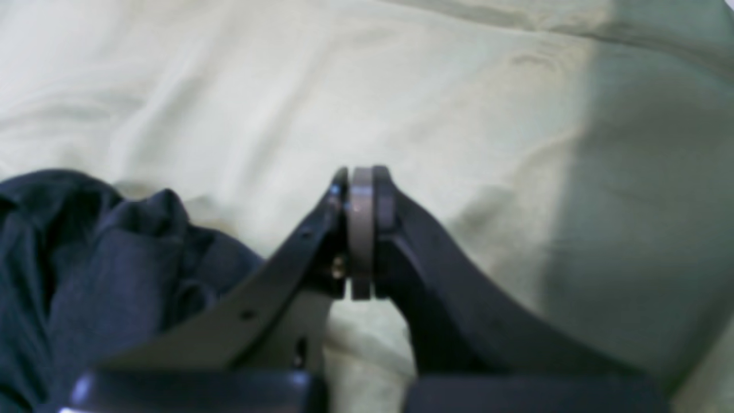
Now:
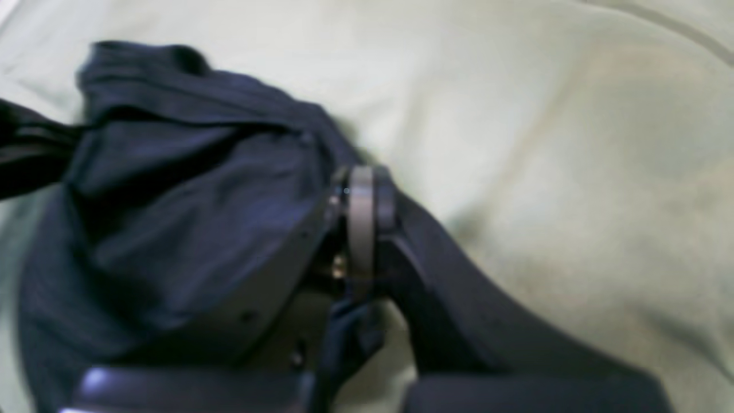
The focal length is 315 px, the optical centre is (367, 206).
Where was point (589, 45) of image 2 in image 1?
[336, 28]
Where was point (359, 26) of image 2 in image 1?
[156, 32]
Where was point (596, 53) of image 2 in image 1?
[340, 35]
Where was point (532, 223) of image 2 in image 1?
[295, 175]
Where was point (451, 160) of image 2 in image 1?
[233, 135]
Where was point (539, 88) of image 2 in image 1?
[300, 67]
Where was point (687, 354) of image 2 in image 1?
hidden
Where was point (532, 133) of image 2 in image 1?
[294, 104]
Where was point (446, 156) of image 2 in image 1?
[229, 132]
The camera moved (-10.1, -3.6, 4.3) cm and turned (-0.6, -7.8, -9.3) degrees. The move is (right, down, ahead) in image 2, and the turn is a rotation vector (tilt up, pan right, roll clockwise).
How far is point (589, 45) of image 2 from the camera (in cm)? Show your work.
Match in image 1: (336, 28)
Lens distortion: small
Without the rotation = (336, 28) rotated by (0.6, 7.8, 9.3) degrees = (408, 24)
Parallax in x = 408 − 589 = -181 px
Pixels from centre = 408 − 367 = 41 px
Depth = (focal length × move right − pixels from centre × move ahead) / parallax = (315 × (-10.1) − 41 × 4.3) / (-181) = (-3181.5 − 176.3) / (-181) = -3357.8 / (-181) = 18.6 cm
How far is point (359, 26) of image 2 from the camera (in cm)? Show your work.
Match in image 1: (156, 32)
Lens distortion: small
Without the rotation = (156, 32) rotated by (0.6, 7.8, 9.3) degrees = (240, 14)
Parallax in x = 240 − 359 = -119 px
Pixels from centre = 240 − 367 = -127 px
Depth = (focal length × move right − pixels from centre × move ahead) / parallax = (315 × (-10.1) − (-127) × 4.3) / (-119) = (-3181.5 − (-546.1)) / (-119) = -2635.4 / (-119) = 22.1 cm
